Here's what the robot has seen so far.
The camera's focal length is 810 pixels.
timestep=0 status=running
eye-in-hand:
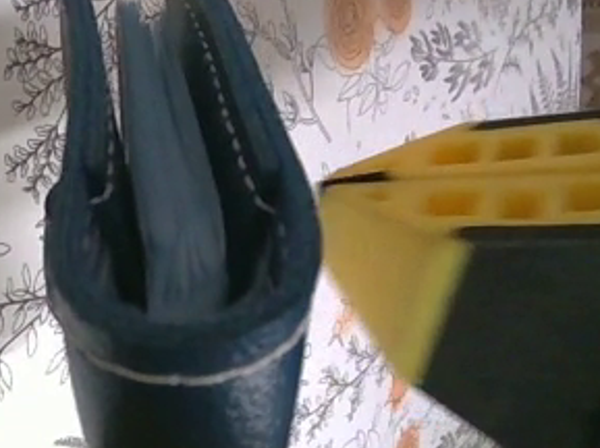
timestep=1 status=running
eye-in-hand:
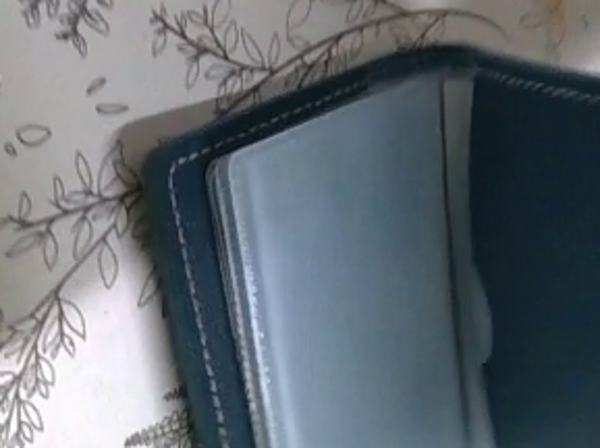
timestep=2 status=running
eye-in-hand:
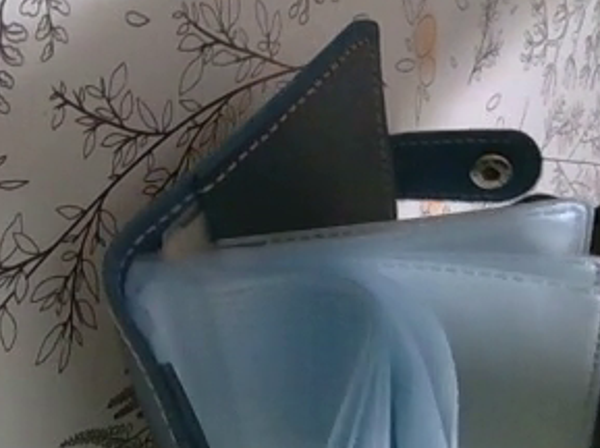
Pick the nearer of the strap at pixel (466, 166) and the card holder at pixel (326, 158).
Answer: The card holder.
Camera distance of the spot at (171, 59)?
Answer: 148 mm.
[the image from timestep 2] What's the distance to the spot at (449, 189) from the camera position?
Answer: 181 mm.
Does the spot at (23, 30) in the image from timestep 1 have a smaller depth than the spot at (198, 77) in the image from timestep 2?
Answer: Yes.
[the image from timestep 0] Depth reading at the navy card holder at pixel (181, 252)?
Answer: 60 mm.
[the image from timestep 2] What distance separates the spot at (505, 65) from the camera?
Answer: 285 mm.
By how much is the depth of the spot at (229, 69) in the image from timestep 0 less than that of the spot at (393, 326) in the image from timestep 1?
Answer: 100 mm.
